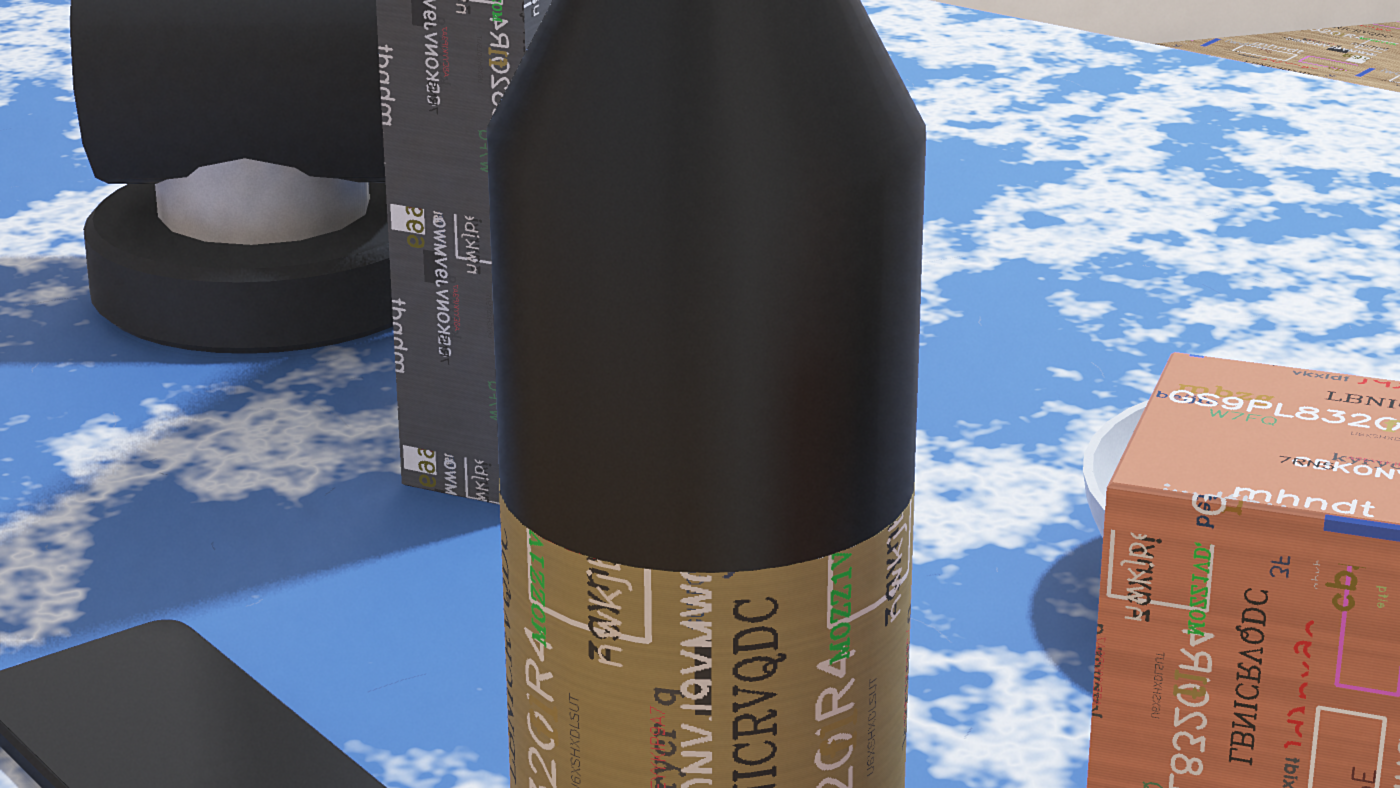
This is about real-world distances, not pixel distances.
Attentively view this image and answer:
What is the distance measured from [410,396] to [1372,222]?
1.544 ft

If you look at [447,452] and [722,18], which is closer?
[722,18]

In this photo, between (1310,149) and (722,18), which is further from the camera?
(1310,149)

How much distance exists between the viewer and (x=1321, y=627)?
427 mm

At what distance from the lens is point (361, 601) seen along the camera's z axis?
0.837 meters

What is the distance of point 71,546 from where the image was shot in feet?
2.862

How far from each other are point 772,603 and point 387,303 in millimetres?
530

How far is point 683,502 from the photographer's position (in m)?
0.516

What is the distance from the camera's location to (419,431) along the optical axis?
0.901 m

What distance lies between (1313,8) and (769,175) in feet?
11.550

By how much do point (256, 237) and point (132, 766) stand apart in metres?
0.339

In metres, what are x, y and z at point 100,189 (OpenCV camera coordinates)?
(-0.270, -0.092, 1.194)

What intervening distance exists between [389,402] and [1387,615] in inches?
23.60

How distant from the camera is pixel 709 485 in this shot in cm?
51.4

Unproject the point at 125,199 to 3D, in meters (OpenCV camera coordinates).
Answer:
(-0.233, -0.079, 1.078)

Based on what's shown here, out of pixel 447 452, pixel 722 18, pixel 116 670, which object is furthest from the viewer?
pixel 447 452

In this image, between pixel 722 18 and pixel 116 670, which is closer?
pixel 722 18

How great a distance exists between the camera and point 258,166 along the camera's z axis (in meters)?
1.018

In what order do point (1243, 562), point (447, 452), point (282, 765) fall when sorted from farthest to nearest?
point (447, 452) > point (282, 765) > point (1243, 562)

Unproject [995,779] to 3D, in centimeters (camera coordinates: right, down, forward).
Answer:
(8.3, 10.8, 74.1)

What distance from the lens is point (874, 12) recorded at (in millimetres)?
1457

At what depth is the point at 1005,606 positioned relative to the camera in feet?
2.733

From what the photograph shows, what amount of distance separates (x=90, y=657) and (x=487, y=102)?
0.695 ft
